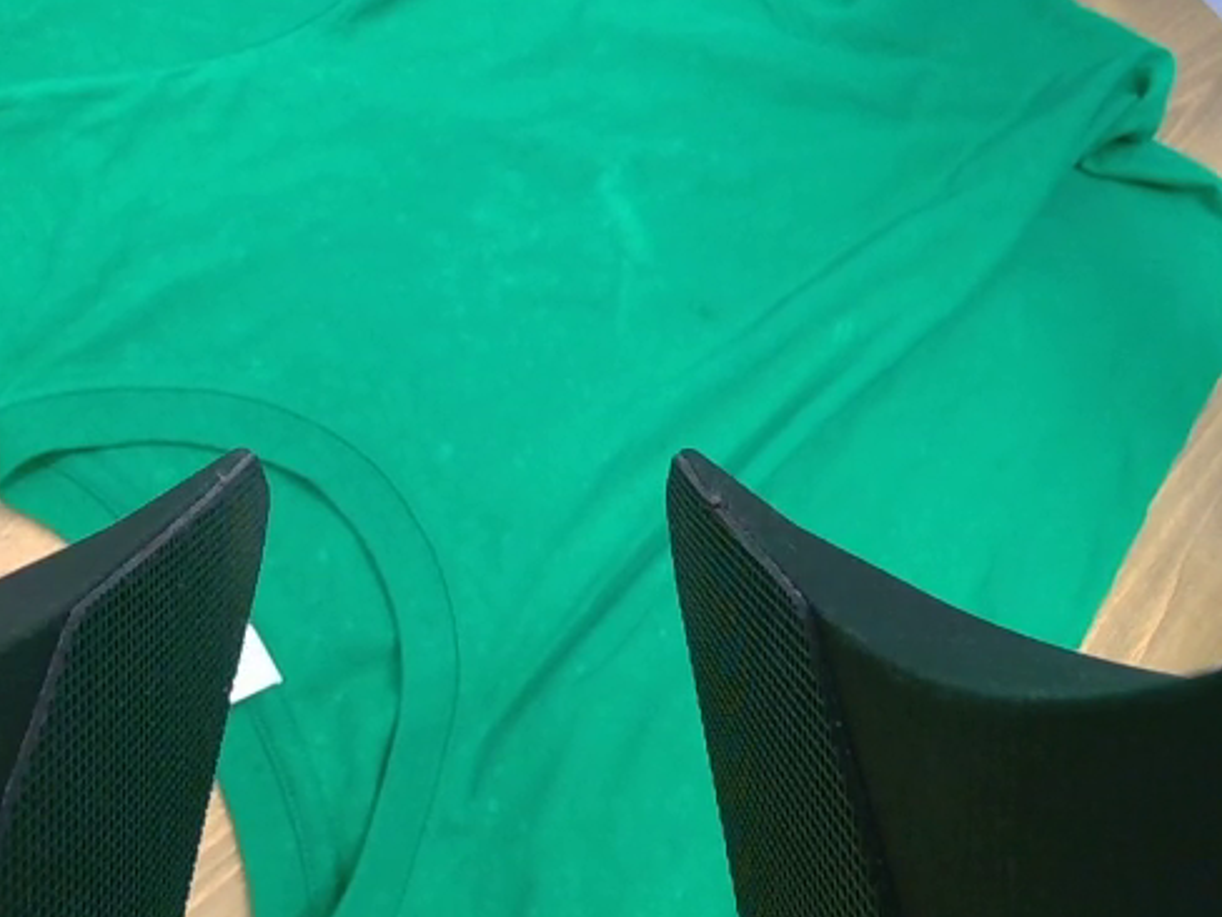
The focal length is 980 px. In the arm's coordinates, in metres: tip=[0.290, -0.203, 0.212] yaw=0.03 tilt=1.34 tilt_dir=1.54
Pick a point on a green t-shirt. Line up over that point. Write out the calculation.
Green t-shirt: at (472, 214)
Where the gripper would land: (326, 665)
Error right in the image ≈ 0.043 m
Error up in the image ≈ 0.177 m
Image right, in the arm's axes = (cos(yaw), sin(yaw)) = (cos(0.03), sin(0.03)) = (1.000, 0.030)
Image up, in the arm's axes = (-sin(yaw), cos(yaw)) = (-0.030, 1.000)
Move = error right · image right + error up · image up = 0.043 · (1.000, 0.030) + 0.177 · (-0.030, 1.000) = (0.038, 0.178) m
Goal = tip + move = (0.290, -0.203) + (0.038, 0.178) = (0.328, -0.025) m
Length of the move = √(0.038² + 0.178²) = 0.182 m
Already lined up (within 0.02 m)? 0.182 ≥ 0.02, so no
